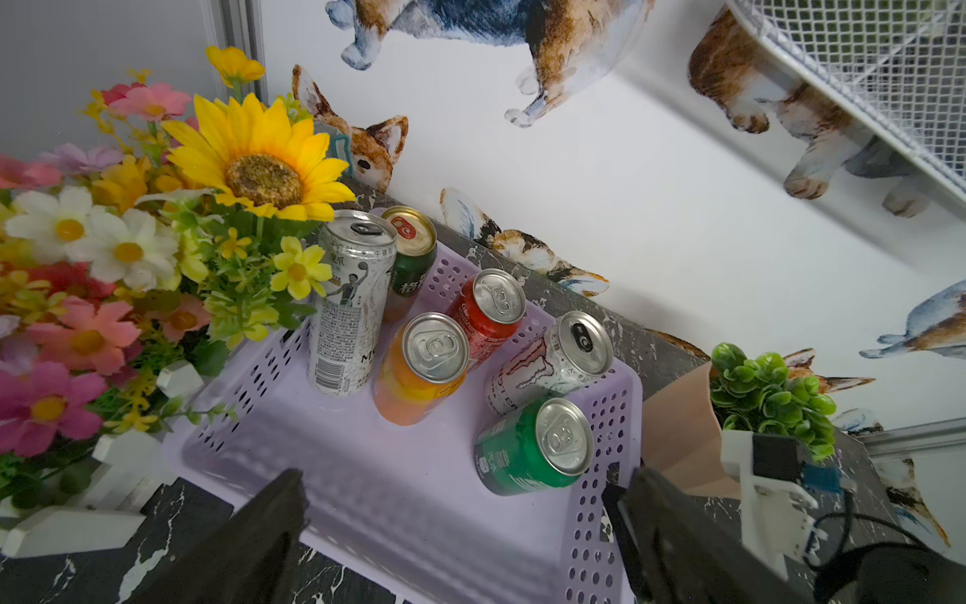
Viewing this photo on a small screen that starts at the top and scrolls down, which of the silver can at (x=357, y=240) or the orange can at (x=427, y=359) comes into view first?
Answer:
The silver can
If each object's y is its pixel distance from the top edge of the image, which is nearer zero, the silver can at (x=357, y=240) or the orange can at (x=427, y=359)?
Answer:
The silver can
